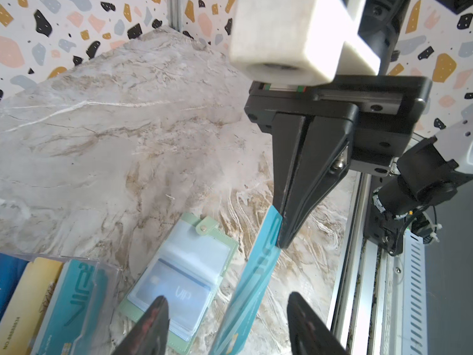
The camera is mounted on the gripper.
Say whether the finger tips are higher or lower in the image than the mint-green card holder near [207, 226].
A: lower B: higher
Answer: A: lower
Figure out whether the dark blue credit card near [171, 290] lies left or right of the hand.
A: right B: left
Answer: B: left
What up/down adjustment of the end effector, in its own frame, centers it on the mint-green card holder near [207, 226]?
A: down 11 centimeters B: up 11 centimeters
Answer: A: down 11 centimeters
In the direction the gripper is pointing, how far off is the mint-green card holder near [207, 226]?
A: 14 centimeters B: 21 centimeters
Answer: B: 21 centimeters
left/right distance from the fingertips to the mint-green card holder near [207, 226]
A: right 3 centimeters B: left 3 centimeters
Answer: B: left 3 centimeters
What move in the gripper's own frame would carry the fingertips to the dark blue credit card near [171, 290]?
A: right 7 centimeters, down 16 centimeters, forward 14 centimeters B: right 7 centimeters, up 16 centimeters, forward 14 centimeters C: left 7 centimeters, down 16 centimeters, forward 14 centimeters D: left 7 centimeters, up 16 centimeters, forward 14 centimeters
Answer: C: left 7 centimeters, down 16 centimeters, forward 14 centimeters
